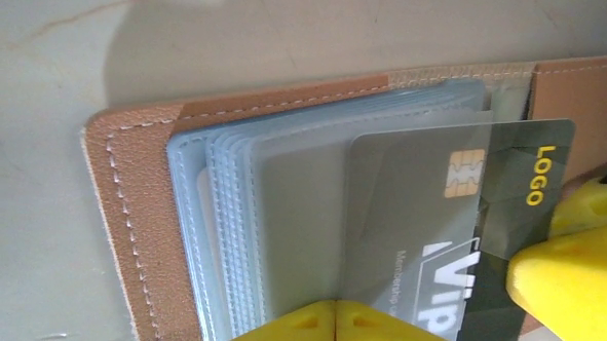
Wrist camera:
Operator: If someone accidentally deleted half the image and the part of the tan leather card holder at <123, 234> vanished, which half went, left or right? Return JSON.
Robot: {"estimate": "left"}
Operator: To push the dark grey plastic credit card at <431, 224> off the farther of the photo's left and right edges, which side of it do I poke, right or left? Return JSON.
Robot: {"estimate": "right"}
